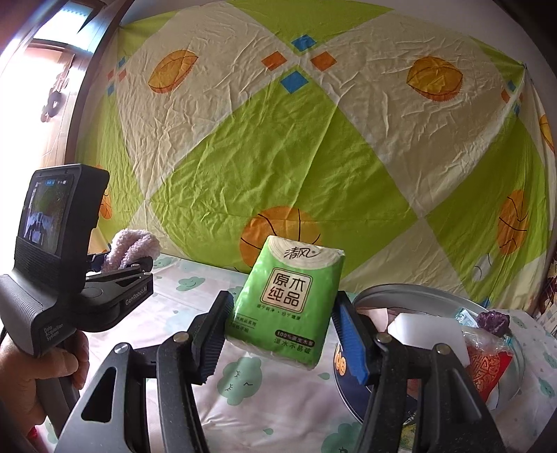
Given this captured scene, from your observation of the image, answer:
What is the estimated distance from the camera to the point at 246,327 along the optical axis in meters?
0.094

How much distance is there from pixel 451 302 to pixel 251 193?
0.404 m

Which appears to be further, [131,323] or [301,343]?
[131,323]

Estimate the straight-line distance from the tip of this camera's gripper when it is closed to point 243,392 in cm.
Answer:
12.6

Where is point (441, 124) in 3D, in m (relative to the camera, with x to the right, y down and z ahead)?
(0.292, -0.210, 0.264)

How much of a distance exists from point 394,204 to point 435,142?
0.479ft

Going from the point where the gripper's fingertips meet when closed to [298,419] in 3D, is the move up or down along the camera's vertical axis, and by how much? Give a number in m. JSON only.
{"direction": "down", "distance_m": 0.127}

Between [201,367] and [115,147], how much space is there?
610 mm

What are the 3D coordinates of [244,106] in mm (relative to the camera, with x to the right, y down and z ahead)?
(-66, -238, 325)

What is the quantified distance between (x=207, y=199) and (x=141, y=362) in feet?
1.161

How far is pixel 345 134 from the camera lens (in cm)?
30.8

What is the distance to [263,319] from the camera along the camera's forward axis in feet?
0.313

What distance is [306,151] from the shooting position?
1.071 feet

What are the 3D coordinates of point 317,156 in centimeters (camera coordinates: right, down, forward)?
(5.9, -13.4, 32.5)

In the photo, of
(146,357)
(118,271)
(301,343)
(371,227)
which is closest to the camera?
(146,357)

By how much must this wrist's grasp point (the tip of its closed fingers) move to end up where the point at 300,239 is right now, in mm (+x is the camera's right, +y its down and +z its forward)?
(34, -37, 243)

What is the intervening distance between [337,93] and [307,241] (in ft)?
0.875

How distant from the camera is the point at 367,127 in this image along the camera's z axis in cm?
29.7

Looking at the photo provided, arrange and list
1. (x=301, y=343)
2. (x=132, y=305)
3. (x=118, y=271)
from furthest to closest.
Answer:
(x=118, y=271)
(x=132, y=305)
(x=301, y=343)

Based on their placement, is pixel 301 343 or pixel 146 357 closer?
pixel 146 357

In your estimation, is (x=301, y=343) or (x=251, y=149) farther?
(x=251, y=149)

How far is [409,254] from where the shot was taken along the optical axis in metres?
0.361

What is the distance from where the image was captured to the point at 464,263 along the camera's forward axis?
333 mm

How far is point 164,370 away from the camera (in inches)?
2.13

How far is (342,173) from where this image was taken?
0.323 meters

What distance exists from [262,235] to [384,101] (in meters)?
0.326

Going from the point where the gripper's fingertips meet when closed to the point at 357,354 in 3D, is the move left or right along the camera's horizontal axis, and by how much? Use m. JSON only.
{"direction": "right", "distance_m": 0.029}
